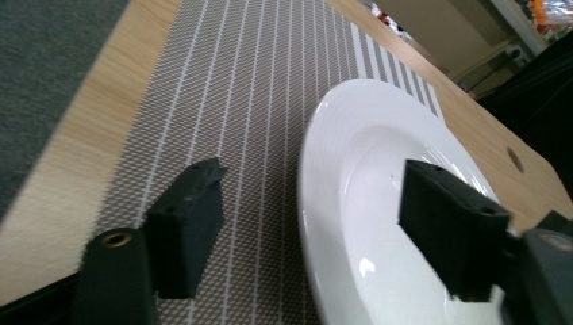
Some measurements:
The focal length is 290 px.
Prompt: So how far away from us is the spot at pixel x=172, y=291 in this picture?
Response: 6.7 centimeters or so.

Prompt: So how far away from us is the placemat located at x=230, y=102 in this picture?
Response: 15.6 centimeters or so.

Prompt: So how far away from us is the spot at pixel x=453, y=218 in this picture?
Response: 7.6 centimeters or so.

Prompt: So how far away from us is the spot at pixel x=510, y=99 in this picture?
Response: 137.5 centimeters or so.

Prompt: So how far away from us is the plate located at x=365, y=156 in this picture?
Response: 18.7 centimeters or so.

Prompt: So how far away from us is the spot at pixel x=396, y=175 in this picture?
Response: 21.3 centimeters or so.

